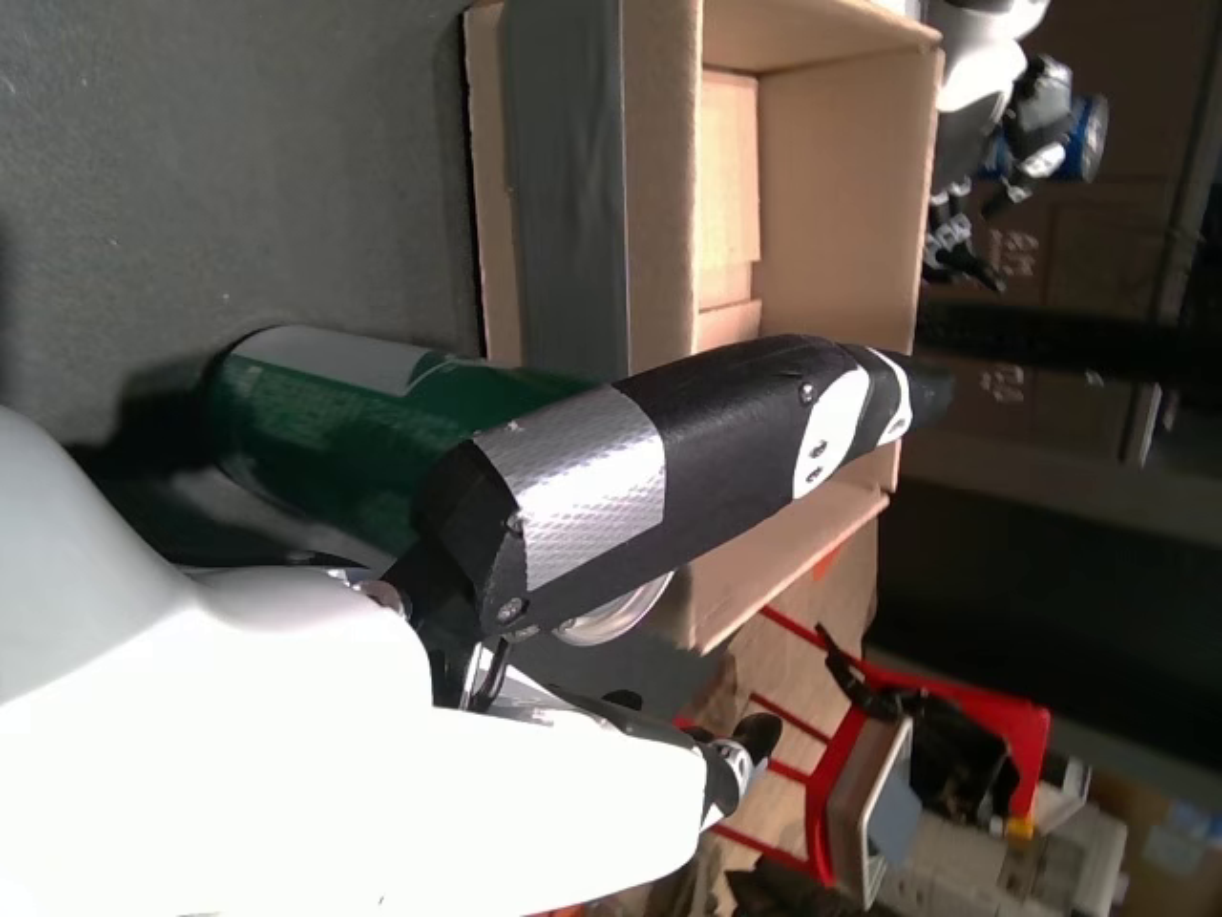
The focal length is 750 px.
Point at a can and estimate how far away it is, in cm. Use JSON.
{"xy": [361, 430], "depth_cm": 16.1}
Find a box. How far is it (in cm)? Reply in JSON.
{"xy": [590, 155], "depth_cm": 22.4}
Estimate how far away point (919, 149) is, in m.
0.331
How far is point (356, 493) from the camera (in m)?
0.163
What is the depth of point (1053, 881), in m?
2.912
